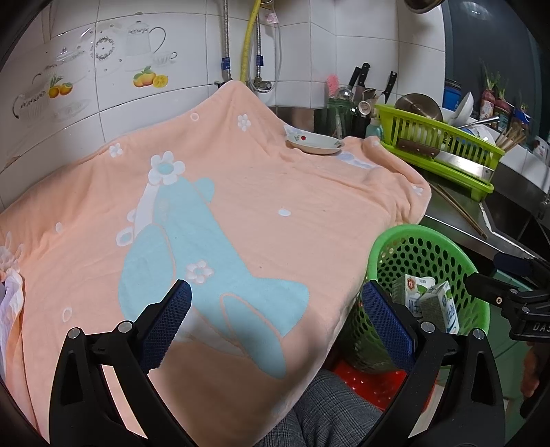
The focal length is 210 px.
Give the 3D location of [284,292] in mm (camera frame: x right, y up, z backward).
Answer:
(9, -79, -230)

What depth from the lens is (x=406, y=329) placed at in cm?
6.4

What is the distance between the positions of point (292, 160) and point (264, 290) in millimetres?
377

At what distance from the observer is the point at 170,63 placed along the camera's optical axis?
38.4 cm

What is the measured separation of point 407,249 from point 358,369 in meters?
0.271

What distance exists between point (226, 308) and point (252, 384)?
8.9 centimetres

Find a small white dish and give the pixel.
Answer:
(315, 143)

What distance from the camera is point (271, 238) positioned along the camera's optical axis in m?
0.304

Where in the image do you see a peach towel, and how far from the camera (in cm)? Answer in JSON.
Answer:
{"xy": [241, 193], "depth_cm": 40.9}

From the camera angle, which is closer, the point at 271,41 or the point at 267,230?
the point at 267,230

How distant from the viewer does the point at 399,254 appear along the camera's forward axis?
0.367m

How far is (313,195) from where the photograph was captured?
39.3 cm

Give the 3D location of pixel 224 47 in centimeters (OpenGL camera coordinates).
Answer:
(-15.9, 52.9, -46.6)

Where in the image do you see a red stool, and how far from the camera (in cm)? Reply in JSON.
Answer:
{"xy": [375, 378], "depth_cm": 33.4}

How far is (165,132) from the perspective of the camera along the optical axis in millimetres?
449

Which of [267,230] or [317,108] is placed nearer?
[267,230]

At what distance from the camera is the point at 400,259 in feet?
1.231

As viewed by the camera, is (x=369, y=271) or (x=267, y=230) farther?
(x=267, y=230)

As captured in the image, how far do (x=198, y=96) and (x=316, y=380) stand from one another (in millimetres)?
720

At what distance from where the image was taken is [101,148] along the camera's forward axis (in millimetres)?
340
